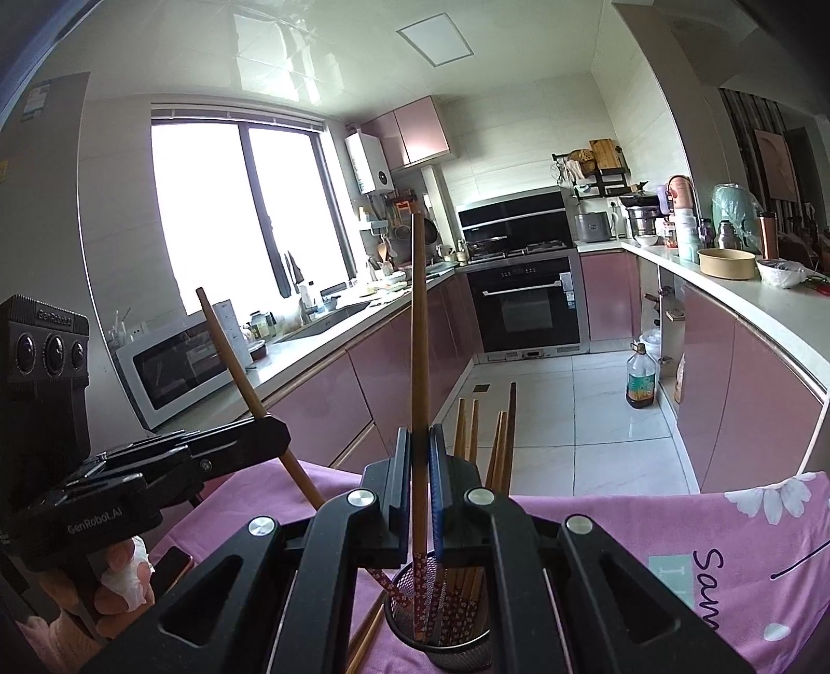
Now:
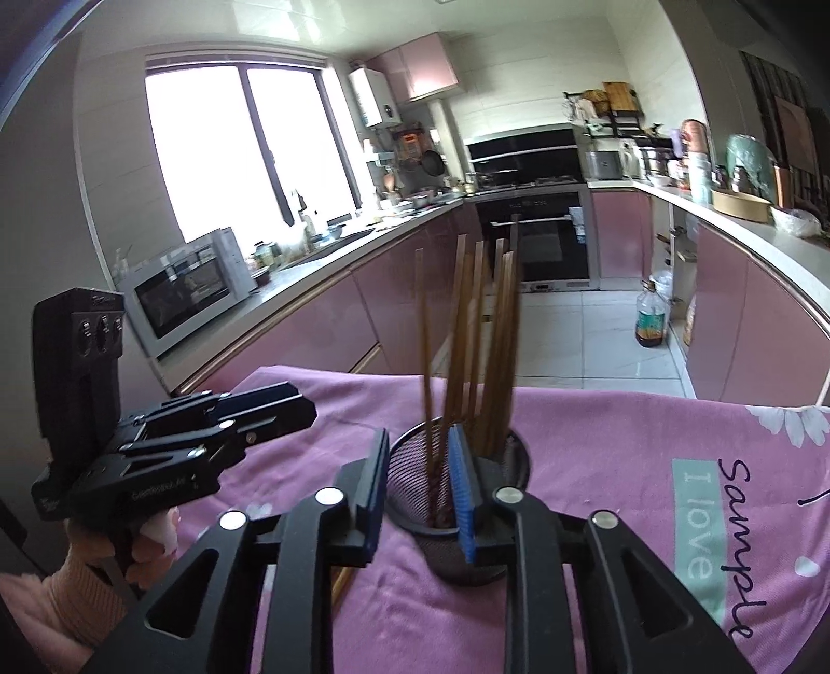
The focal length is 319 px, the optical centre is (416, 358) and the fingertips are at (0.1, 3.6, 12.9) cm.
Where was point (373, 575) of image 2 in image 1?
[380, 664]
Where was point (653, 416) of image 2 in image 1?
[633, 515]
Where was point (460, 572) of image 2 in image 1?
[456, 664]
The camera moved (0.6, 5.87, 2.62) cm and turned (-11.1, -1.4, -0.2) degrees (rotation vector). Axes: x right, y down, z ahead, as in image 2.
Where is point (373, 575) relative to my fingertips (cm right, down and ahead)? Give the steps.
Same point in image 1: (380, 664)
Lens distortion: too large to triangulate
Depth by eye ~ 19.9 cm
Right of the camera ~ -3.3 cm
Down from the camera ~ 16.4 cm
From the fingertips = (right, down, depth) - fingertips = (-3.3, 16.4, 19.9) - (0.1, 3.6, 12.9) = (-3.4, 12.8, 7.0) cm
Between the fingers? no
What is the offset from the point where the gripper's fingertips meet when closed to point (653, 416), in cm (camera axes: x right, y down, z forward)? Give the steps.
Same point in image 1: (633, 515)
Lens distortion: too large to triangulate
Depth by eye ~ 23.1 cm
Right of the camera ~ 21.9 cm
Down from the camera ~ 5.4 cm
From the fingertips = (right, down, depth) - fingertips = (21.9, 5.4, 23.1) - (0.1, 3.6, 12.9) = (21.8, 1.8, 10.2) cm
Between the fingers? no
